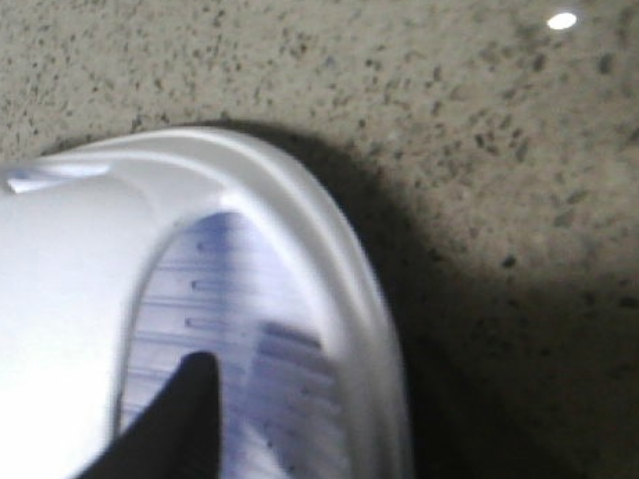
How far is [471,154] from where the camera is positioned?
122 mm

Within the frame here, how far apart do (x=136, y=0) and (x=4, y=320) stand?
94mm

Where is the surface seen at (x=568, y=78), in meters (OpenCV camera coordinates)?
(0.041, -0.026, 0.111)

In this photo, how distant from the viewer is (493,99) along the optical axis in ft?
0.391

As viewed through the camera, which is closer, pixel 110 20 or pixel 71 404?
pixel 71 404

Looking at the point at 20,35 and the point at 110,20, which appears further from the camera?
the point at 20,35

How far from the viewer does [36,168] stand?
149 millimetres

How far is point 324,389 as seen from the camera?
0.121 metres

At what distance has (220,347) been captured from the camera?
13.7 cm

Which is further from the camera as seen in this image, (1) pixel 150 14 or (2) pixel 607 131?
(1) pixel 150 14

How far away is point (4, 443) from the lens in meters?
0.126

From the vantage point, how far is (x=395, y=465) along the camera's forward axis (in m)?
0.106

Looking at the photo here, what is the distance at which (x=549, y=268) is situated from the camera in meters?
0.114

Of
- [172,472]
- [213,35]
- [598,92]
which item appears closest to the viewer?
[172,472]

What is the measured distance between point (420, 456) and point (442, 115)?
0.195 feet

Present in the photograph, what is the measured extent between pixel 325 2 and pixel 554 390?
88mm

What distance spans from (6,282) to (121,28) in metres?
0.084

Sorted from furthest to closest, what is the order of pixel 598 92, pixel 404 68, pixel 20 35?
pixel 20 35 → pixel 404 68 → pixel 598 92

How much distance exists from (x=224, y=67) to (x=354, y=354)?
83 millimetres

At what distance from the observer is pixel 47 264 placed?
0.128 m

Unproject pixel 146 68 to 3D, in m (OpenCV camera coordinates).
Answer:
(-0.045, -0.045, 0.177)

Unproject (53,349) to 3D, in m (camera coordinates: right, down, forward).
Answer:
(-0.047, 0.020, 0.122)

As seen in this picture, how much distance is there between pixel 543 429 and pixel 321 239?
0.158 ft
